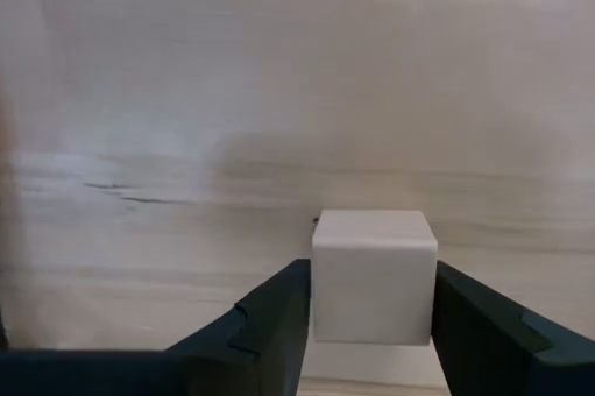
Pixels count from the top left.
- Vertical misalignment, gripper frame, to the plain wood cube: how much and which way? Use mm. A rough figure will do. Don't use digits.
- Eleven millimetres up
